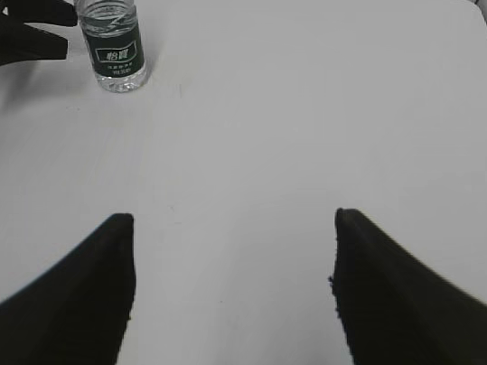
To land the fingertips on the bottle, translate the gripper 11.7 cm to the left, 2.4 cm up and 34.4 cm forward.
